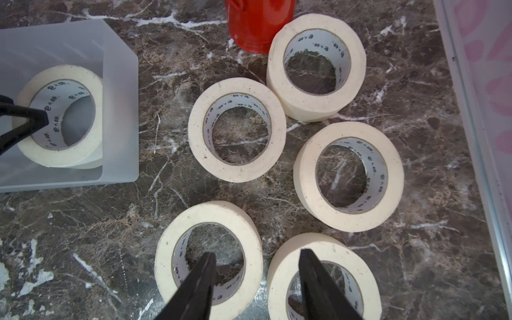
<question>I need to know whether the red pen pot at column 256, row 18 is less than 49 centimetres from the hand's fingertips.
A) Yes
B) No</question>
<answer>A) Yes</answer>
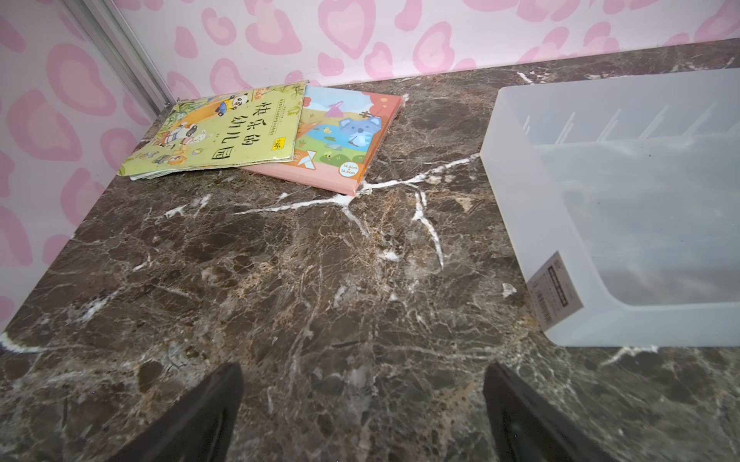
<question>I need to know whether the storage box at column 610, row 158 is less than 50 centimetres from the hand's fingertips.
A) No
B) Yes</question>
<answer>B) Yes</answer>
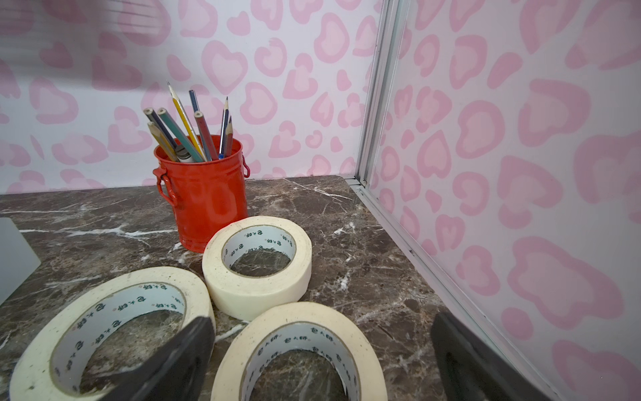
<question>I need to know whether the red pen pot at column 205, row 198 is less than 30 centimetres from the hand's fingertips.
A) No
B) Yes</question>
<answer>B) Yes</answer>
